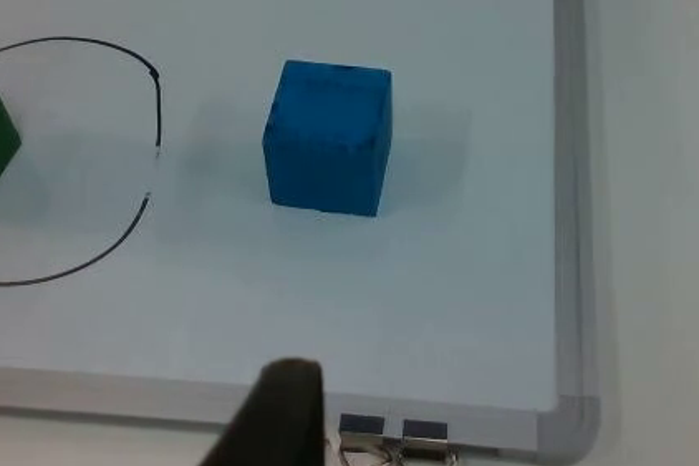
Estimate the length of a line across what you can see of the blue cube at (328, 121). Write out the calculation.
Real span: about 6.6 cm
Edges: (319, 209), (335, 65)
Span in the image = sqrt((335 - 319)^2 + (209 - 65)^2) = 145 px
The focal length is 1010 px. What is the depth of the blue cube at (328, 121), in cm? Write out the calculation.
Distance from the camera = focal length * real span / span in the image = 1010 * 6.6 / 145 = 46.0 cm
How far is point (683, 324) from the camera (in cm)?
42.6
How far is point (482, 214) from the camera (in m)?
0.461
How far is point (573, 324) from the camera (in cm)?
42.3
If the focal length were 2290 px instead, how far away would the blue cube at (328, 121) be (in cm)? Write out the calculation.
Distance from the camera = focal length * real span / span in the image = 2290 * 6.6 / 145 = 104.2 cm
